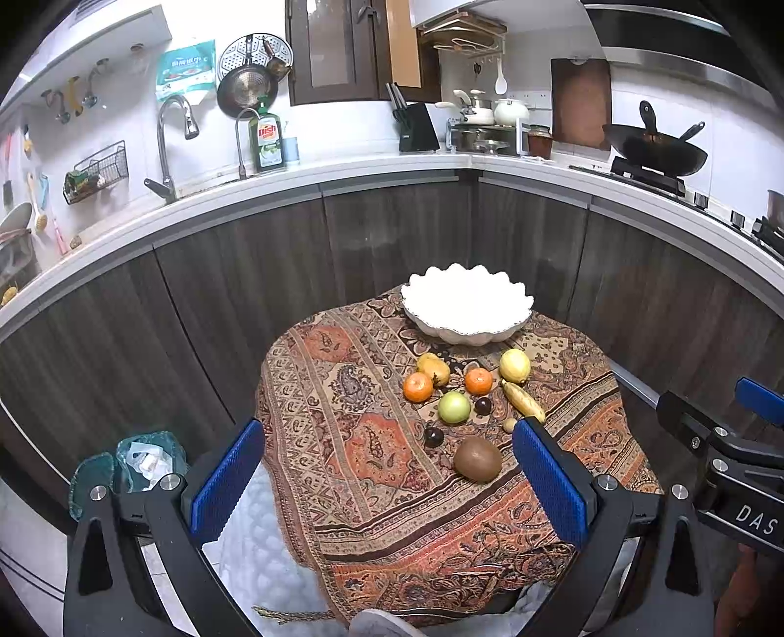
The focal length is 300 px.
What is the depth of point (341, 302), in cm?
79.0
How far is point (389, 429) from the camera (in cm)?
43.0
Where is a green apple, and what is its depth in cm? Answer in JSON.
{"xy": [454, 406], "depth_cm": 41.6}
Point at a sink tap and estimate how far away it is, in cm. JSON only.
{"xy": [163, 153], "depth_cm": 67.0}
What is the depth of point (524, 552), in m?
0.256
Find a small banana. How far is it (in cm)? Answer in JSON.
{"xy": [523, 401], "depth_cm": 42.4}
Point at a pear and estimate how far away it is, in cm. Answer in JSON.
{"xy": [434, 368], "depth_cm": 49.0}
